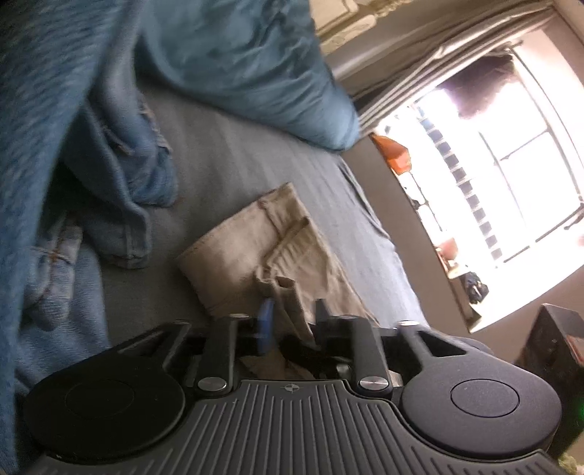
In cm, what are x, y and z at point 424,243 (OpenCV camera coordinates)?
(73.3, 2.3, 140.4)

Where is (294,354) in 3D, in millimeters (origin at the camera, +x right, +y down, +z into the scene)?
(1, 64, 142)

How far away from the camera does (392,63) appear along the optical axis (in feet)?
3.708

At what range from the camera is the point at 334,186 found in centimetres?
60.6

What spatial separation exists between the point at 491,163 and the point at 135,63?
229.6 centimetres

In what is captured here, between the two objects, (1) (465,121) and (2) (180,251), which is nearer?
(2) (180,251)

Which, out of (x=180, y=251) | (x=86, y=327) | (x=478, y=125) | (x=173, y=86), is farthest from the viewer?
(x=478, y=125)

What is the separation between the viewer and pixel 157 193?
0.159 m

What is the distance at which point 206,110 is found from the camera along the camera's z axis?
28.1cm

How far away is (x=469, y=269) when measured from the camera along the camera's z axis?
150.4 centimetres

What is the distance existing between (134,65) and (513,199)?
236.3 cm

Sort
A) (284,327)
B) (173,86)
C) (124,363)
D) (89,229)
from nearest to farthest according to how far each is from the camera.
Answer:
(124,363), (89,229), (284,327), (173,86)

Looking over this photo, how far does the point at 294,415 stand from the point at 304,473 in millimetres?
16

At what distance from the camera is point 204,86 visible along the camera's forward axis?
0.814 feet

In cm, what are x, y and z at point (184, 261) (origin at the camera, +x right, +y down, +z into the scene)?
(-6.6, 1.3, 15.6)

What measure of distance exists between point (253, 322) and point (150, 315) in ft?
0.240

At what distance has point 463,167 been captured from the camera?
1.787 m

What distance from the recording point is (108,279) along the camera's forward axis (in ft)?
0.397

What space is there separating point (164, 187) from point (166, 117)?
0.332ft

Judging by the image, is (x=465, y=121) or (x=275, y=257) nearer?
(x=275, y=257)

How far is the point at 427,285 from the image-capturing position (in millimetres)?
1407

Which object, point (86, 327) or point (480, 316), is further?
point (480, 316)

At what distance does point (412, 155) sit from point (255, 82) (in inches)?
77.57
